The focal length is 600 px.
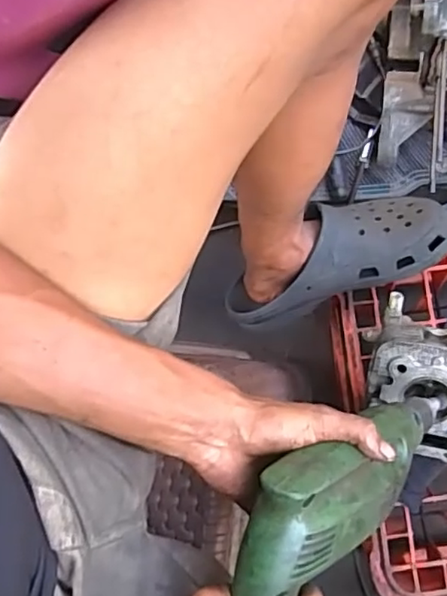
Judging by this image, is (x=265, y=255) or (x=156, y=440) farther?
(x=265, y=255)

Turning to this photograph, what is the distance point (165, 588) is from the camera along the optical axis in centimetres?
42.3

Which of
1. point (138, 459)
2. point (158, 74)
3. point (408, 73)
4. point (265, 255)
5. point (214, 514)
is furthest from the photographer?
point (408, 73)

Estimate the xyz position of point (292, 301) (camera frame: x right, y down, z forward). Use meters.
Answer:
(0.079, 0.003, 0.671)

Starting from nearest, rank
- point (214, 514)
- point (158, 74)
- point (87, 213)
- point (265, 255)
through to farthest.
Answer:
point (158, 74), point (87, 213), point (214, 514), point (265, 255)

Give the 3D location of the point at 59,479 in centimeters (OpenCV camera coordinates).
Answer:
(-9.3, 10.6, 38.1)

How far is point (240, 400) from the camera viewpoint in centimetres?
39.9

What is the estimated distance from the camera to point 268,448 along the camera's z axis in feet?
1.294

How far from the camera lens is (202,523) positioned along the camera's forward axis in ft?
1.580

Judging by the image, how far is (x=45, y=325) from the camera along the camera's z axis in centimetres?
35.5

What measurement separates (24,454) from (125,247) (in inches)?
5.08

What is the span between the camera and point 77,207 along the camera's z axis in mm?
352

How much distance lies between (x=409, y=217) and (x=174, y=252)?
356 millimetres

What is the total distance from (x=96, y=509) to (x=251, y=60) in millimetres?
284

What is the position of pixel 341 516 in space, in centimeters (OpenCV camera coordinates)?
(7.6, 13.8, 38.1)

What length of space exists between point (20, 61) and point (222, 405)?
0.245 meters

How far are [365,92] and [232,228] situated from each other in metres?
0.303

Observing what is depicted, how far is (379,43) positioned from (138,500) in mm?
719

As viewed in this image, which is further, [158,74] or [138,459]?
[138,459]

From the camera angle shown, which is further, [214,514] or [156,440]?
[214,514]

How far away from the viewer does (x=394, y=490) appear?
42.7 centimetres

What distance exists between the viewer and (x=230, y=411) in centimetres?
39.4

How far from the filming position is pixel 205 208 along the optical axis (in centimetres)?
38.3
